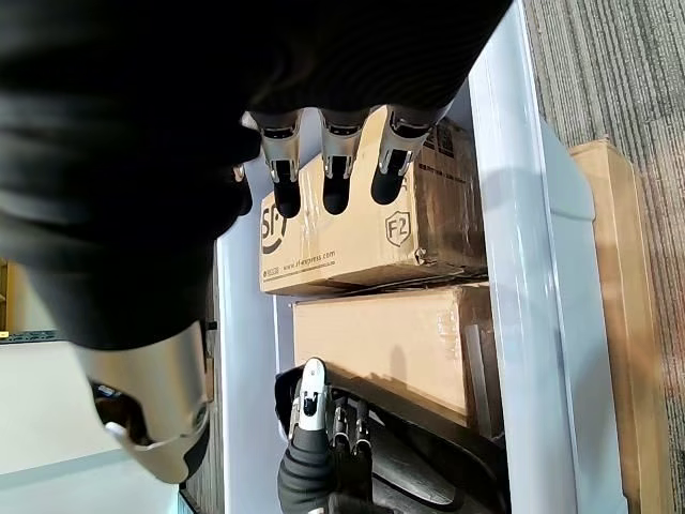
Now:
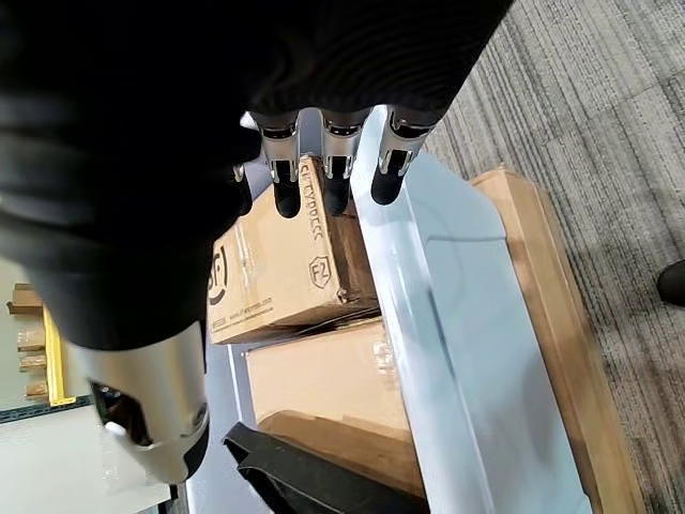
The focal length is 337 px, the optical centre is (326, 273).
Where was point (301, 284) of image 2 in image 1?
[373, 239]
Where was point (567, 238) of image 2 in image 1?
[653, 231]
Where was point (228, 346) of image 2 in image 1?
[273, 298]
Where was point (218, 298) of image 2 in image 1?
[273, 247]
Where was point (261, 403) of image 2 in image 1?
[304, 354]
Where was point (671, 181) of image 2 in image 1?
out of view
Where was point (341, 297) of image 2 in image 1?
[419, 257]
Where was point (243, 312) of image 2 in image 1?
[300, 263]
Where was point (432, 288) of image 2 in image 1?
[552, 258]
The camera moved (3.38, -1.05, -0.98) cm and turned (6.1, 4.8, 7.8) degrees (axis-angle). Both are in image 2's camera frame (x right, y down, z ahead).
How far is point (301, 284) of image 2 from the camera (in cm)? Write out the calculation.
Match in image 1: (373, 239)
Lens distortion: small
Corrected for the turn = (373, 239) rotated by (-6.1, -4.8, -7.8) degrees = (342, 271)
Parallax in x = 342 − 301 = 41 px
Pixels from centre = 342 − 326 = 16 px
Depth = (focal length × move right − pixels from centre × move ahead) / parallax = (337 × 3.38 − 16 × (-0.98)) / 41 = (1139.06 − (-15.68)) / 41 = 1154.74 / 41 = 28.2 cm
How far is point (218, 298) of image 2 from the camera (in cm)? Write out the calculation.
Match in image 1: (273, 247)
Lens distortion: small
Corrected for the turn = (273, 247) rotated by (-6.1, -4.8, -7.8) degrees = (243, 292)
Parallax in x = 243 − 218 = 25 px
Pixels from centre = 243 − 326 = -83 px
Depth = (focal length × move right − pixels from centre × move ahead) / parallax = (337 × 3.38 − (-83) × (-0.98)) / 25 = (1139.06 − 81.34) / 25 = 1057.72 / 25 = 42.3 cm
